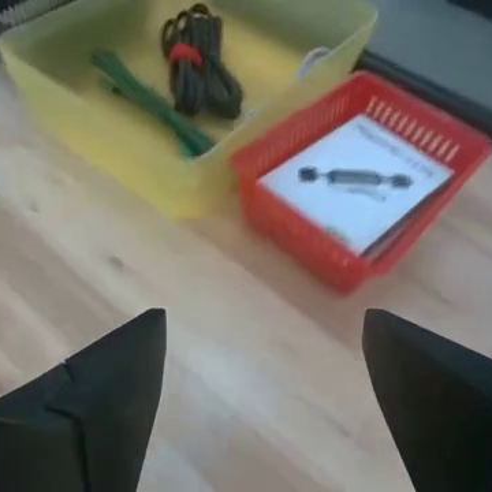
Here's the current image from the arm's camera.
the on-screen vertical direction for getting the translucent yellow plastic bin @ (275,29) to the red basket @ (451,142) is down
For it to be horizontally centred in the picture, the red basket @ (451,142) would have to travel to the left.
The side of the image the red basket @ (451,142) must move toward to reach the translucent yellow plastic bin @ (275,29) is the left.
